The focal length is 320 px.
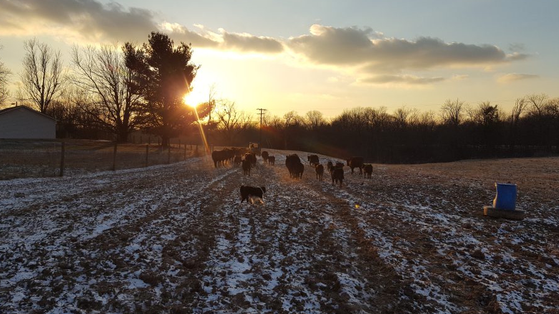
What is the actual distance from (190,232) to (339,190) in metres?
9.20

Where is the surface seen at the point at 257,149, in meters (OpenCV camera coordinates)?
(-3.29, -1.18, 47.45)

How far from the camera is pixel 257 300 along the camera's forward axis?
474cm

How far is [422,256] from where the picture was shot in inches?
269

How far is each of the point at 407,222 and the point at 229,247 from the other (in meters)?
5.59

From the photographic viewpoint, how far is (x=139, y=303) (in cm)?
447

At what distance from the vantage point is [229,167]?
2623 cm

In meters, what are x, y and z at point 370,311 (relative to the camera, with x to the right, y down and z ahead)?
(1.29, 2.19, 4.59)

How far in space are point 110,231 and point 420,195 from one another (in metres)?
12.3

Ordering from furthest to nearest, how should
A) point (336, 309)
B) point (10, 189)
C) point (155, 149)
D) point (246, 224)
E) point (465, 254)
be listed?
1. point (155, 149)
2. point (10, 189)
3. point (246, 224)
4. point (465, 254)
5. point (336, 309)

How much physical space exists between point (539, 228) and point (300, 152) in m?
52.7

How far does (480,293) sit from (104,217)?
348 inches

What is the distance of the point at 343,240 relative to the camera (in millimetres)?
7656

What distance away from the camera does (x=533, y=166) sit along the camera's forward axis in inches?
1318

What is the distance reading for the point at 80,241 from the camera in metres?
6.72

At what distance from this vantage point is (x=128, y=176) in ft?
60.5

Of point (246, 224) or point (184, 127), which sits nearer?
point (246, 224)

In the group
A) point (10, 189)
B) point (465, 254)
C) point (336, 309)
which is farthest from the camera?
point (10, 189)

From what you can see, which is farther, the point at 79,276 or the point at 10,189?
the point at 10,189

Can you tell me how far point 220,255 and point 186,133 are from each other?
1772 inches

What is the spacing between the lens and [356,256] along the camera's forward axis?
263 inches

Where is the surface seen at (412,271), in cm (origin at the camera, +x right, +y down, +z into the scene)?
(246, 212, 598)

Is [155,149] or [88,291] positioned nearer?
[88,291]
